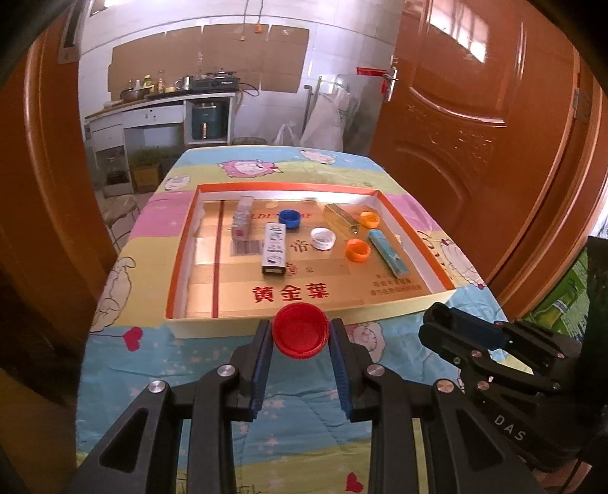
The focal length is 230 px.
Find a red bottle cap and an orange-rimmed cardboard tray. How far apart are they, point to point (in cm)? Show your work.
Red bottle cap: pixel (300, 326), depth ≈ 12.4 cm
Orange-rimmed cardboard tray: pixel (220, 294), depth ≈ 21.8 cm
Difference across the image ≈ 7.9 cm
Depth difference = 21.8 − 12.4 = 9.4 cm
Total distance = √(difference across the image² + depth difference²) = √(7.9² + 9.4²) = 12.3 cm
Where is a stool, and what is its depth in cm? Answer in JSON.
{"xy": [119, 206], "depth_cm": 91.1}
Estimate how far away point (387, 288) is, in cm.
25.8
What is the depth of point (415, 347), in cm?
20.5
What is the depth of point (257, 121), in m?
1.69
